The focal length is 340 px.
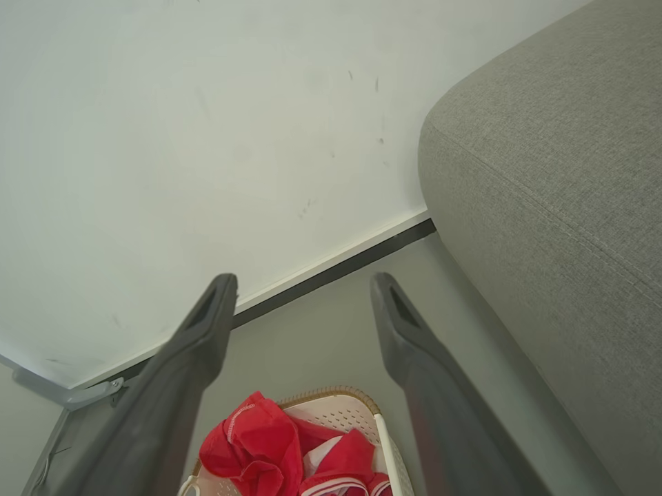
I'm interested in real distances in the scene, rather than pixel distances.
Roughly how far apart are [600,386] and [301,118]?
22.05 inches

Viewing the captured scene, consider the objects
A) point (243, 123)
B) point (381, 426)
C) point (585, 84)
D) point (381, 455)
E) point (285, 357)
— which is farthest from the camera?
point (285, 357)

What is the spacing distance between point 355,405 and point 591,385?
284 millimetres

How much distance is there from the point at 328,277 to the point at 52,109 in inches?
24.58

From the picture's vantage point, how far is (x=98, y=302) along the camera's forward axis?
0.778 metres

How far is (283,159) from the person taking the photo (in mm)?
649

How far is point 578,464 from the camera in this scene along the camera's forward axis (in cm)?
38.7

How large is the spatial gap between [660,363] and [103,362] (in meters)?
1.131

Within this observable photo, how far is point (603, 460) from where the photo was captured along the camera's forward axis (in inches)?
11.18

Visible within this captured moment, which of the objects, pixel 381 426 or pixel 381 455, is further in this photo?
pixel 381 455

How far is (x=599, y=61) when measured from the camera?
1.033ft

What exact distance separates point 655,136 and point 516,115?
0.417 ft

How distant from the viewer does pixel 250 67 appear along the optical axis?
55.8cm

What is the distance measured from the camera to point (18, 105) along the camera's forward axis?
0.533 meters

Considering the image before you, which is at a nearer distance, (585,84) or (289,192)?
(585,84)

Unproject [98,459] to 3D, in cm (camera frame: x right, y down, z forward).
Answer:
(-4.0, 3.6, 5.1)

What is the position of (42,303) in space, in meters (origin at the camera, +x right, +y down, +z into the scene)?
(-0.705, 0.133, 0.757)

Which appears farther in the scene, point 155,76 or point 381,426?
point 155,76

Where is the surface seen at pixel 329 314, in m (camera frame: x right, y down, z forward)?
(-0.003, 0.155, 0.767)

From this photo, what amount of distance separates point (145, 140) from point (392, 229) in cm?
51.9

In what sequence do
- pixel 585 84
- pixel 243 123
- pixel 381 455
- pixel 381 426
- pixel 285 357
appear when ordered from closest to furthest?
pixel 585 84 → pixel 381 426 → pixel 381 455 → pixel 243 123 → pixel 285 357

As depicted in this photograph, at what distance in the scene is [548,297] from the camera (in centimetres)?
27.5

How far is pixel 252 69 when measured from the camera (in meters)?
0.560
